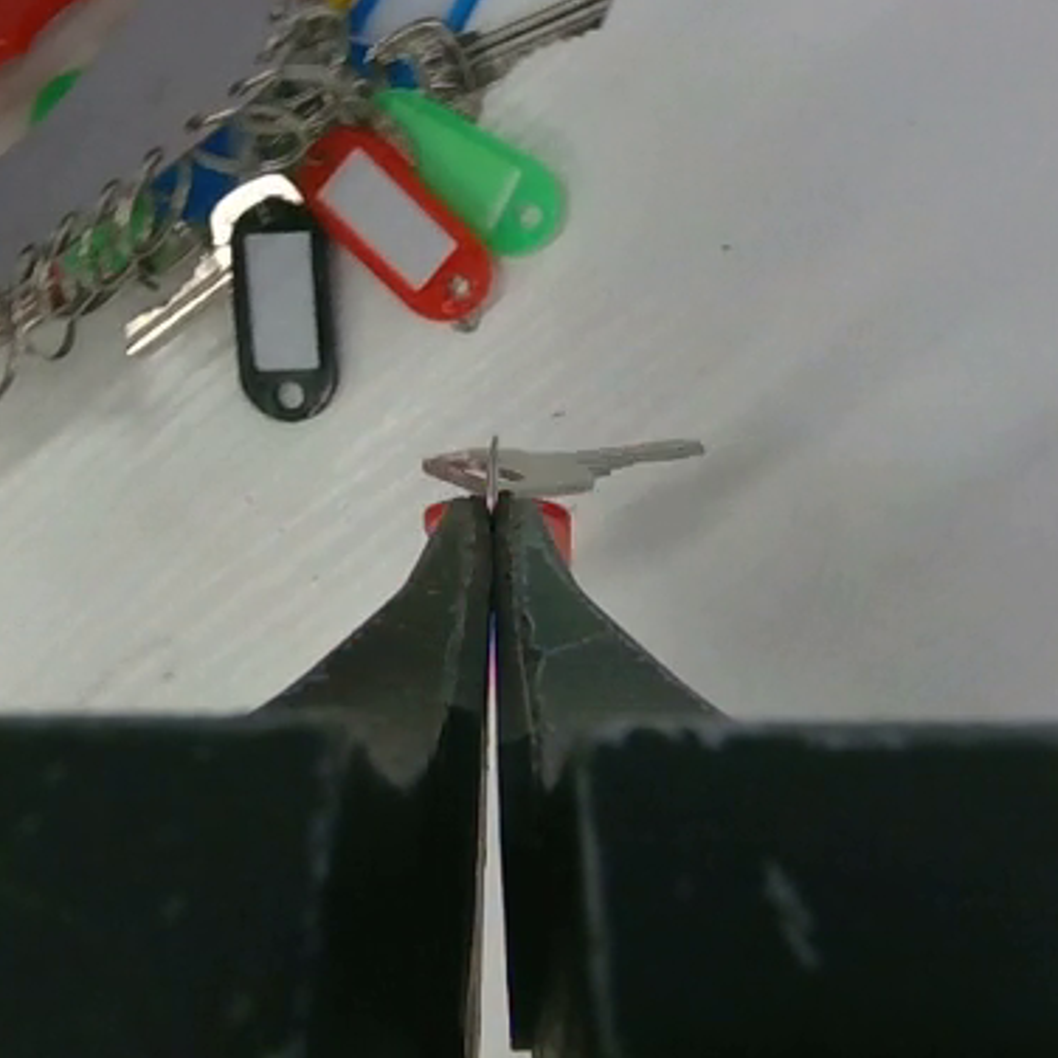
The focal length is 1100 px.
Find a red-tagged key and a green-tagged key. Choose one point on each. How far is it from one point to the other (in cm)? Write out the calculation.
Red-tagged key: pixel (370, 195), depth ≈ 23.1 cm
Green-tagged key: pixel (505, 195), depth ≈ 23.0 cm
Gap across the image ≈ 2.8 cm
Depth gap = 23.1 - 23.0 = 0.1 cm
Straight-line distance = √(gap across the image² + depth gap²) = √(2.8² + 0.1²) = 2.8 cm
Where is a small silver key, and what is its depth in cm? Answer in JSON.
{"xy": [457, 68], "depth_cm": 23.3}
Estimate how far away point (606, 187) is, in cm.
23.3
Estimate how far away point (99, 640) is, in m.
0.252
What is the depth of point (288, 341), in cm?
23.8
